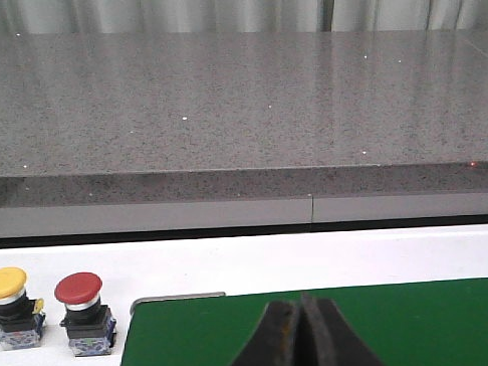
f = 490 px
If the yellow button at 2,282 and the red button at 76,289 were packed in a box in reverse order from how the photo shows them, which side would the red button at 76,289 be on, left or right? left
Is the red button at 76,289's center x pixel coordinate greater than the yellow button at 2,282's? yes
